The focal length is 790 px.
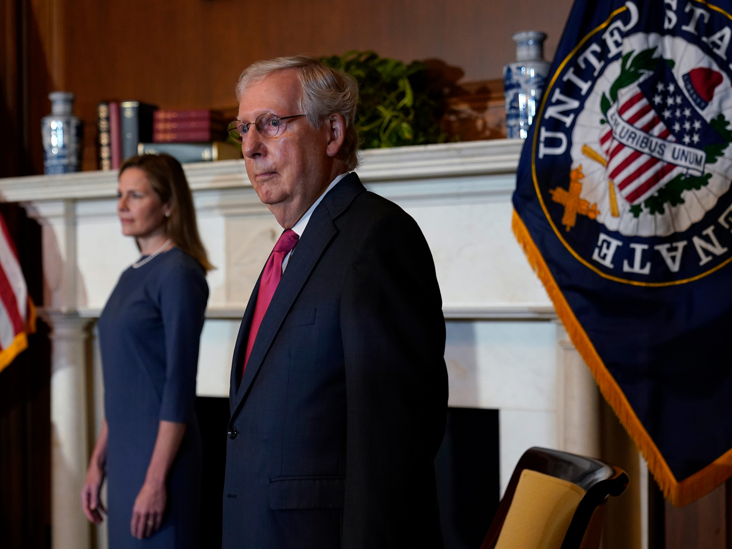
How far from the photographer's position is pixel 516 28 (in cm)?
297

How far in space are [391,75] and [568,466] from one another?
168 cm

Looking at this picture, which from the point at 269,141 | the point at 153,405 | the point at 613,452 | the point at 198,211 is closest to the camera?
the point at 269,141

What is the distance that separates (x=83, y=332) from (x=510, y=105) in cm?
210

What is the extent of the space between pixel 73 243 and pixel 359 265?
2.62 m

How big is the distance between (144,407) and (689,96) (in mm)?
1891

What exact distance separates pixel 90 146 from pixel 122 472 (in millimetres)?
1907

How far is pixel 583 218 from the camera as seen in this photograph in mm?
2512

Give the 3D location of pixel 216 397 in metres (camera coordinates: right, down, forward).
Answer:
(-0.64, 0.53, 3.38)

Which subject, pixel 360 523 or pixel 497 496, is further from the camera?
pixel 497 496

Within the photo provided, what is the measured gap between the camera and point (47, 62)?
3.78m

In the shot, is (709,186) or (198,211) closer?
(709,186)

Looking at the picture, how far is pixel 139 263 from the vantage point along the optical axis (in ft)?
7.95

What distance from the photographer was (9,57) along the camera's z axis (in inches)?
146

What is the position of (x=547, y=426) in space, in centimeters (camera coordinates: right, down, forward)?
(63, 53, 277)

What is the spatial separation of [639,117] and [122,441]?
1856 millimetres

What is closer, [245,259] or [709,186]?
[709,186]

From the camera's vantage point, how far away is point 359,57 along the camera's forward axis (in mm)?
2935

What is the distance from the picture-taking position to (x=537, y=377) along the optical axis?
2.79 m

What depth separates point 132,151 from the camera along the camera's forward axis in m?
3.28

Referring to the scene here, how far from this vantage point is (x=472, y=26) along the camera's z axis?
303 centimetres

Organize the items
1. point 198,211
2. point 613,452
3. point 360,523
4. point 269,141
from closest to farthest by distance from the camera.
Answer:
point 360,523 < point 269,141 < point 613,452 < point 198,211

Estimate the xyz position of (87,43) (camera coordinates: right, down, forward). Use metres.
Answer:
(-1.31, -1.08, 3.71)
